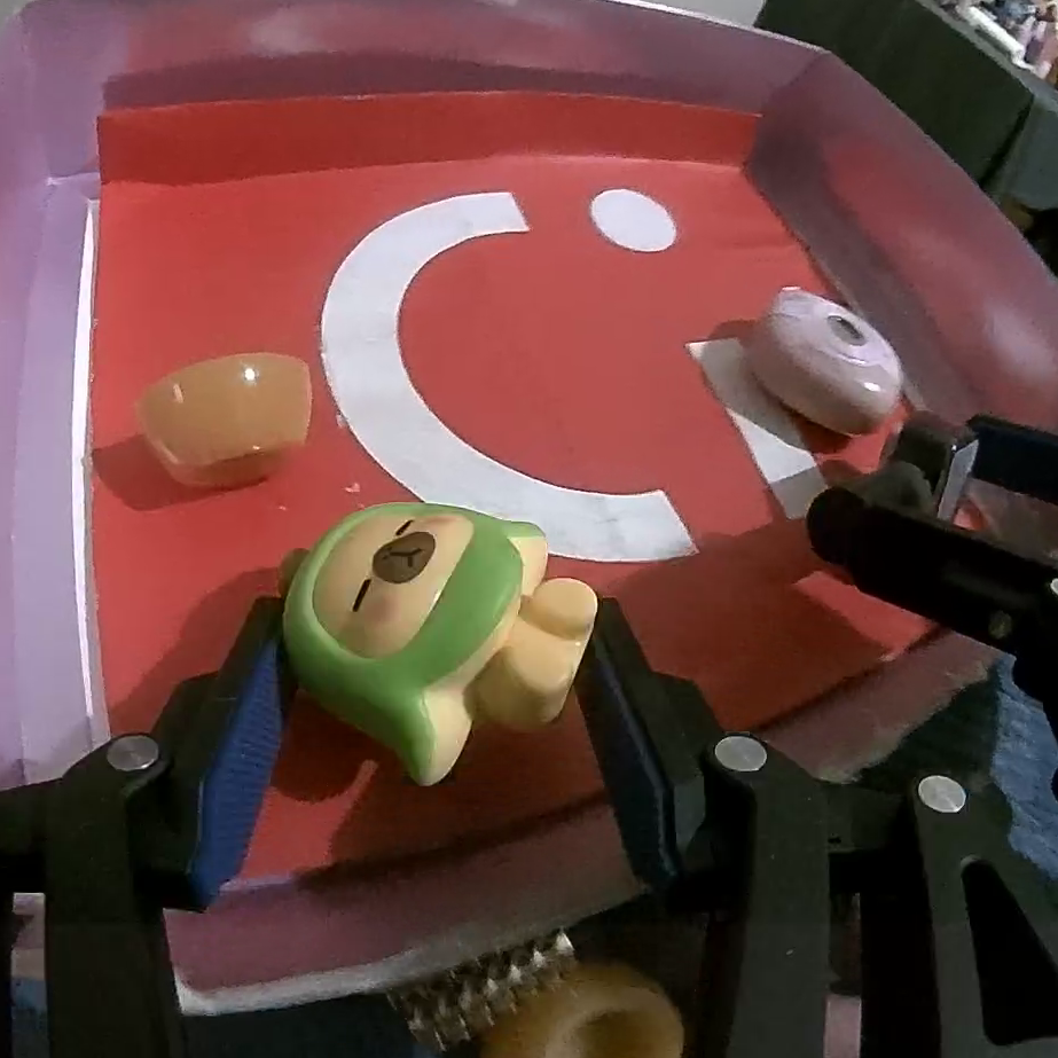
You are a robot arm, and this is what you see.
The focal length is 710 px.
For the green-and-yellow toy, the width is 0.042 metres.
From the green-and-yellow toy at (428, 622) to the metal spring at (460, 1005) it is 0.064 metres.
